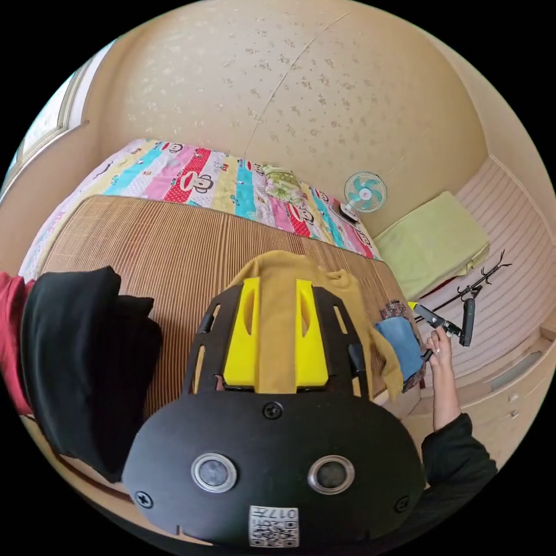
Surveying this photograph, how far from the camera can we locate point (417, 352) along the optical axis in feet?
2.411

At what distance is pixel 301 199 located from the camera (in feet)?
3.774

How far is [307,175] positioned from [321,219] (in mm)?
600

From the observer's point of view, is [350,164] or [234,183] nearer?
[234,183]

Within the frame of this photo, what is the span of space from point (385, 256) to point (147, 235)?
8.667 ft

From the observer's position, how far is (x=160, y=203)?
1.824 ft

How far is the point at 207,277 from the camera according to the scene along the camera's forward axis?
50.6 centimetres

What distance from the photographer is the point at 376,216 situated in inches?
75.54

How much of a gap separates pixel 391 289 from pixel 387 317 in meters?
0.359

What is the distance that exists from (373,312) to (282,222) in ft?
2.465

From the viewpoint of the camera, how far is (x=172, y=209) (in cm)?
57.5

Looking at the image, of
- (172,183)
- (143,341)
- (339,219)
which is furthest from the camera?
(339,219)

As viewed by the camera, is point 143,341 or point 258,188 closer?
point 143,341

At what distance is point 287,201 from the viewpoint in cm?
109.1

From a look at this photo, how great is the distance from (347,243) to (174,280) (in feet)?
3.749

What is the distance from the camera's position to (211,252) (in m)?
0.564

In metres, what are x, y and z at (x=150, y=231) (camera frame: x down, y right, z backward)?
(-0.191, -0.478, -0.477)

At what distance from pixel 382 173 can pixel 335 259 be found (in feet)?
4.601

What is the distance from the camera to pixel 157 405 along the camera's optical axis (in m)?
0.253

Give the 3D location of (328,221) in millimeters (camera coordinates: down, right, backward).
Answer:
(-500, 396, -1233)

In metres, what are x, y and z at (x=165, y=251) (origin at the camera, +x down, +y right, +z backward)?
(-0.111, -0.391, -0.473)

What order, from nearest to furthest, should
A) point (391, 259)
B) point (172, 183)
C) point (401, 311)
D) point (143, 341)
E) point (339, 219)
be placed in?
point (143, 341)
point (172, 183)
point (401, 311)
point (339, 219)
point (391, 259)
